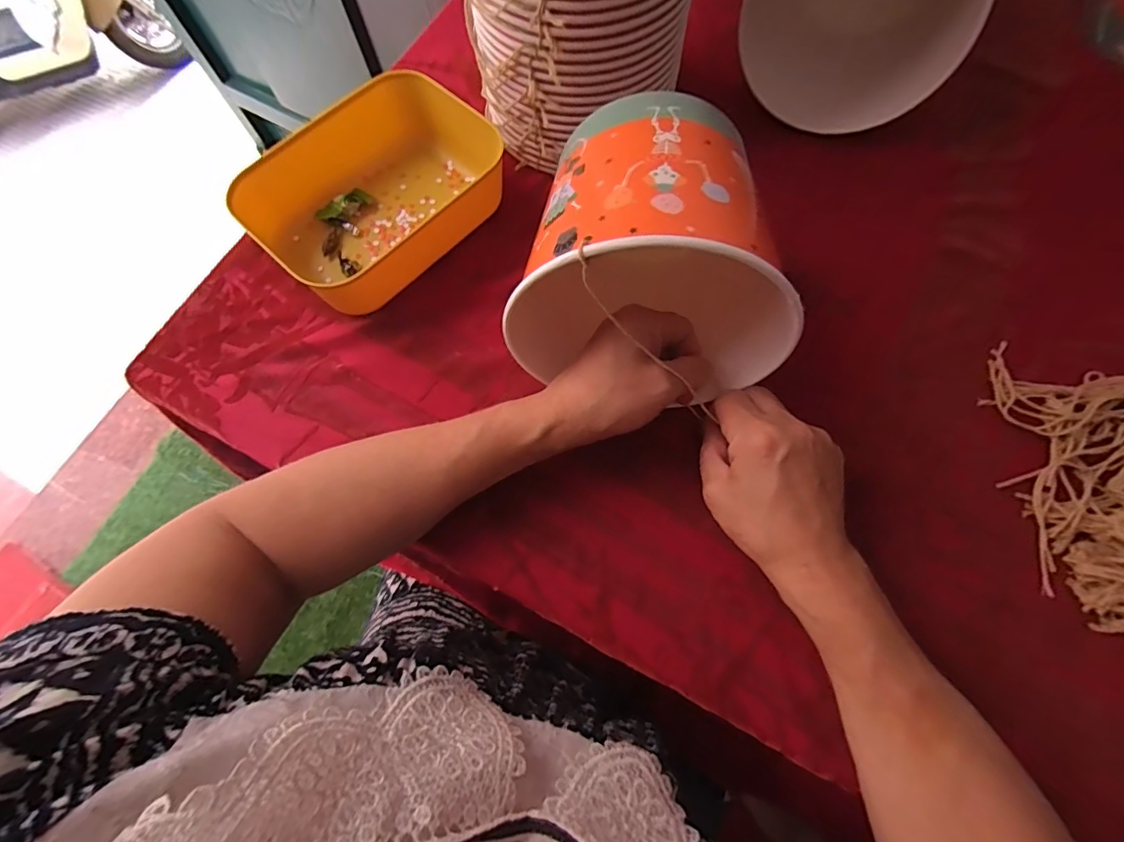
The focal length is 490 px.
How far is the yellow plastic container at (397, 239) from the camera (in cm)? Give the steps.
Endpoints: (283, 268), (474, 109)
Actual size ≈ 19.9 cm
Size in the image = √((474 - 283)² + (268 - 109)²) = 249 px
Distance from the camera = focal length · actual size / size in the image = 490 · 19.9 / 249 = 39.2 cm
